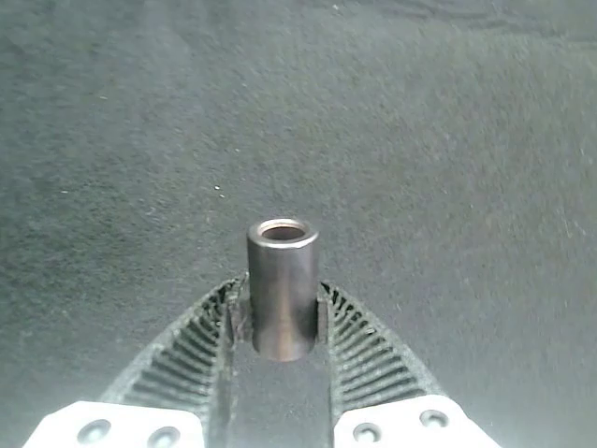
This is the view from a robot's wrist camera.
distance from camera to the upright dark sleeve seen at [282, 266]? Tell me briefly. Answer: I'd estimate 4.3 in.
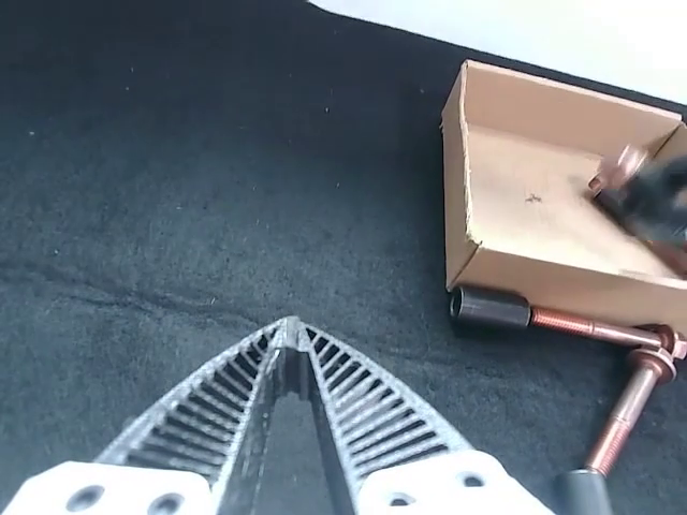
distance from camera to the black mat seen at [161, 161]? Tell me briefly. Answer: I'd estimate 9.6 in.
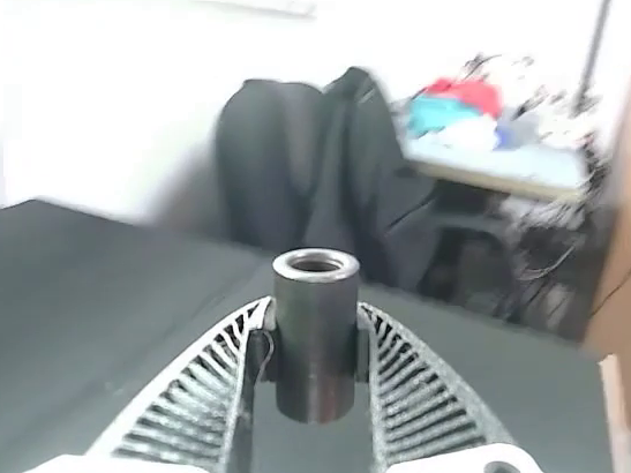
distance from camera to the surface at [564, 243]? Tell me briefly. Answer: I'd estimate 52.2 in.
